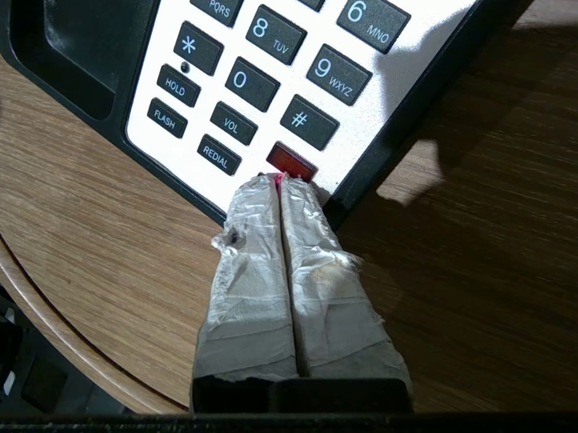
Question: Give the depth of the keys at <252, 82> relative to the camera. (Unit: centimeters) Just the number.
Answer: 11.1

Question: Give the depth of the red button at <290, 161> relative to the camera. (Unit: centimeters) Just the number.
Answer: 11.6

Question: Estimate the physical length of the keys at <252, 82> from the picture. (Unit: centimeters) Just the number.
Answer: 1.4

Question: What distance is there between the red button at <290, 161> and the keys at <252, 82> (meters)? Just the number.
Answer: 0.025

